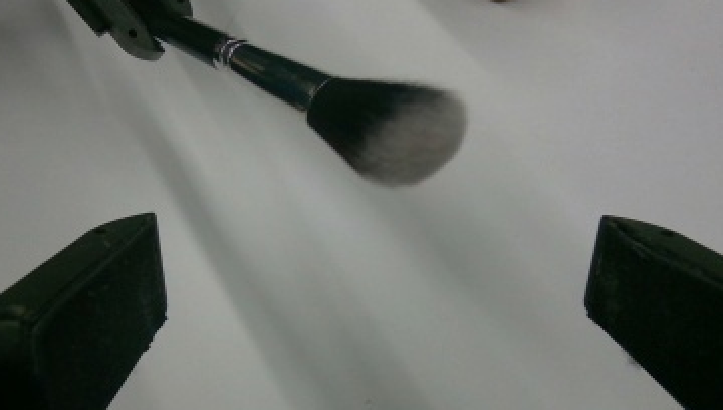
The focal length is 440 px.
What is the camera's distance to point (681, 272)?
2.91 inches

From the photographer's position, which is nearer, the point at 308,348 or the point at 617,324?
the point at 617,324

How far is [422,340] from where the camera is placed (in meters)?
0.185

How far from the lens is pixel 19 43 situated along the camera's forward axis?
0.237m

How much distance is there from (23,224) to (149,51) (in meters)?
0.114

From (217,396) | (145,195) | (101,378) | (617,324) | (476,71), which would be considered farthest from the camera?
(476,71)

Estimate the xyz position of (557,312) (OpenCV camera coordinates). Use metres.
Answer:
(0.083, 0.046, 0.191)

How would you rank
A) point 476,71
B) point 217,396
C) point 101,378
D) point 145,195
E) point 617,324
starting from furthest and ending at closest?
point 476,71 → point 145,195 → point 217,396 → point 617,324 → point 101,378

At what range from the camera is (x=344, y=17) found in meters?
0.248

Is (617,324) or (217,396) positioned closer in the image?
(617,324)

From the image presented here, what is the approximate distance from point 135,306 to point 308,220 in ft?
0.422

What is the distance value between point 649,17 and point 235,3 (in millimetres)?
235

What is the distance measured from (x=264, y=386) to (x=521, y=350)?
107 mm

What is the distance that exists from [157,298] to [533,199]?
0.175 meters

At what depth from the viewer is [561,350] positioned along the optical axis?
0.186m

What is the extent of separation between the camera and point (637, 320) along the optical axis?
0.276 feet

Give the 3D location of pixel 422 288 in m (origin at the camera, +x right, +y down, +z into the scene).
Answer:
(0.026, 0.036, 0.193)

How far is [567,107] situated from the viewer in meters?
0.229

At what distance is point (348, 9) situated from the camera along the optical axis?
250 millimetres

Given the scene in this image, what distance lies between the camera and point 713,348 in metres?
0.070

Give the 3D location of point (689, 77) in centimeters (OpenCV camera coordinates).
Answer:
(17.2, -6.7, 23.8)

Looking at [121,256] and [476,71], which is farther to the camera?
[476,71]

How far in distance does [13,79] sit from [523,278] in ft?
0.932
